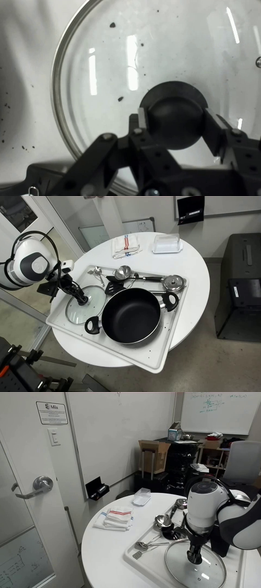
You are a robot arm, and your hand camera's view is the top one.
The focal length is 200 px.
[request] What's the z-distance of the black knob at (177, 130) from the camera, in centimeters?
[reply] roughly 15cm
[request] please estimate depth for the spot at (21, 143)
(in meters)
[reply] roughly 0.27m
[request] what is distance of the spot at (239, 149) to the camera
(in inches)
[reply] roughly 4in
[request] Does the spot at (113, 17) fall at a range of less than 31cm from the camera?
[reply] yep
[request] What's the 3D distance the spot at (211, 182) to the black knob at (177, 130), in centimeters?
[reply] roughly 7cm
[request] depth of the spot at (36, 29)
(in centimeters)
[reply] roughly 23cm
